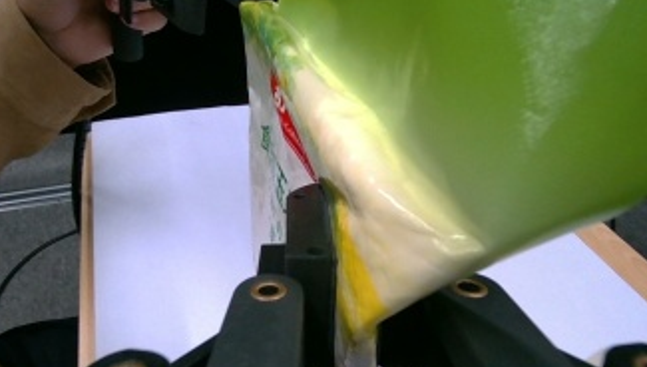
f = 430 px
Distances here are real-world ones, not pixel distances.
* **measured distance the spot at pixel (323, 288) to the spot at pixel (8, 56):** 37.3 cm
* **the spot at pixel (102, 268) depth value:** 39.7 cm
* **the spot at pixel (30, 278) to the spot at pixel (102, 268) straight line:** 91.5 cm
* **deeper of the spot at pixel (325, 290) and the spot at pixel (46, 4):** the spot at pixel (46, 4)
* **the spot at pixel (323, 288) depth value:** 7.6 cm
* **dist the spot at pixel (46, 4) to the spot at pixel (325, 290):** 34.7 cm
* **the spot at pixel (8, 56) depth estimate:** 32.8 cm
